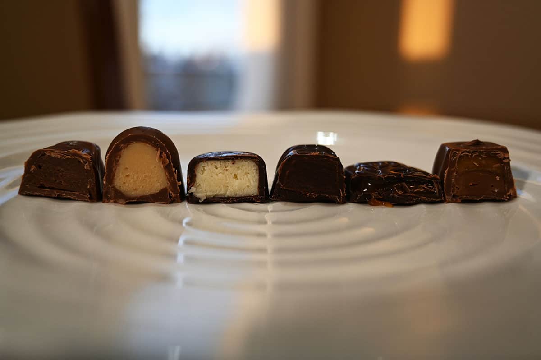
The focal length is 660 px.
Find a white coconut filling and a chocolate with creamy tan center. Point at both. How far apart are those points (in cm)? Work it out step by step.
White coconut filling: at (225, 179), depth: about 21.8 cm
Chocolate with creamy tan center: at (142, 168), depth: about 21.6 cm
Gap across the image: about 2.8 cm
Depth gap = 21.8 - 21.6 = 0.2 cm
Straight-line distance = sqrt(gap across the image^2 + depth gap^2) = sqrt(2.8^2 + 0.2^2) = 2.8 cm
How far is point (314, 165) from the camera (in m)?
0.22
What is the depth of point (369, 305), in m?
0.16
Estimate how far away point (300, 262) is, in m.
0.18
